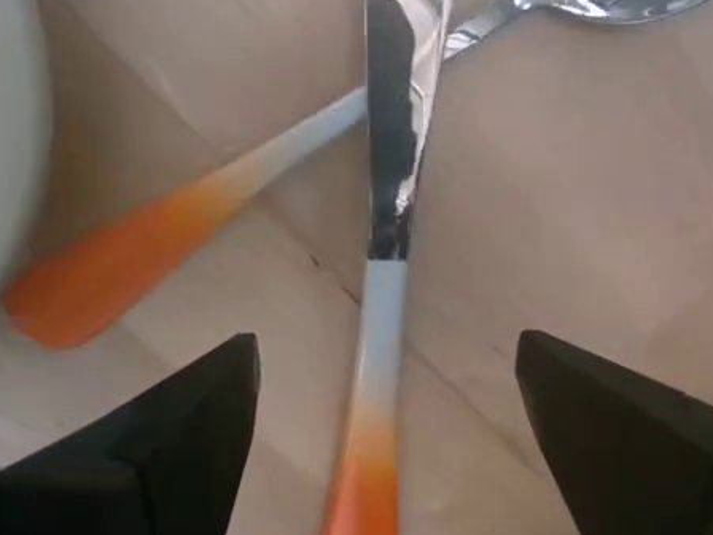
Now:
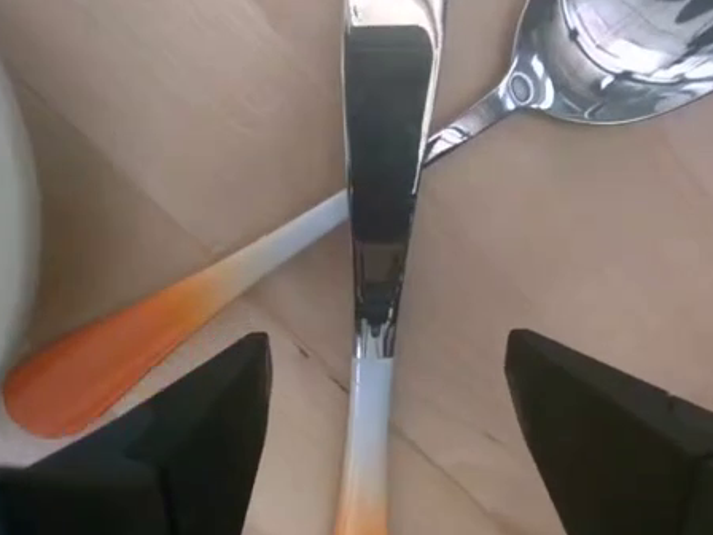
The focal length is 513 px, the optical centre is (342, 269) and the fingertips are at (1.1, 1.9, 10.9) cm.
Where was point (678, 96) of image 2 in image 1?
out of view
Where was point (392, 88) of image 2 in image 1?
out of view
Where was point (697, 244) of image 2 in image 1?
[700, 155]
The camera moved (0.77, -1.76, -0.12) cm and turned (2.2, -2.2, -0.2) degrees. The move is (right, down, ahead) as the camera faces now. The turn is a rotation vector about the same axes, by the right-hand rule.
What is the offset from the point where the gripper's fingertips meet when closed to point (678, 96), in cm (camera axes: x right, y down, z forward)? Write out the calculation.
Same point in image 1: out of view, so can't triangulate
Depth by eye ≈ 10.0 cm
Right of the camera ≈ 6.7 cm
Down from the camera ≈ -3.4 cm
Offset = (right, down, depth) − fingertips = (6.7, -3.4, 10.0) − (1.1, 1.9, 10.9) = (5.6, -5.3, -0.9) cm
Would the fingertips close on that exact spot? no
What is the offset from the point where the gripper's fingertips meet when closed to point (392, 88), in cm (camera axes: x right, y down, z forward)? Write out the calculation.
Same point in image 1: out of view, so can't triangulate
Depth by eye ≈ 10.5 cm
Right of the camera = (x − centre x) × depth / focal length = (392 − 342) × 10.5 / 513 = 1.0 cm
Down from the camera = (y − centre y) × depth / focal length = (88 − 269) × 10.5 / 513 = -3.7 cm
Offset = (right, down, depth) − fingertips = (1.0, -3.7, 10.5) − (1.1, 1.9, 10.9) = (-0.1, -5.6, -0.4) cm
Would the fingertips close on that exact spot? no
